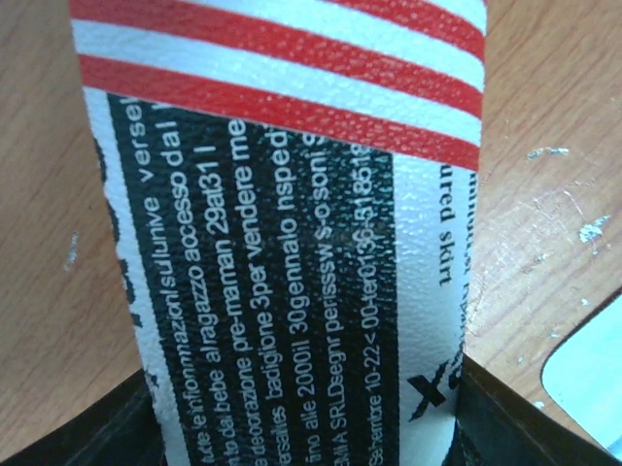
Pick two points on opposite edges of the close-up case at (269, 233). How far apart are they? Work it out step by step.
Physical size ≈ 5.4 cm
Endpoints: (115, 233), (472, 233)
Apparent size = 472 − 115 = 357 px
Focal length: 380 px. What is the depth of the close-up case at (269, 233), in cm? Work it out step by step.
Depth = focal length × physical size / apparent size = 380 × 5.4 / 357 = 5.7 cm
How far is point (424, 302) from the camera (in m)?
0.060
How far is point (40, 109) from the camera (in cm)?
8.3
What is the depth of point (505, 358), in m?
0.109
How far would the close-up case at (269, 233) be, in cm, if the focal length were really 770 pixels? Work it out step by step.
Depth = focal length × physical size / apparent size = 770 × 5.4 / 357 = 11.6 cm
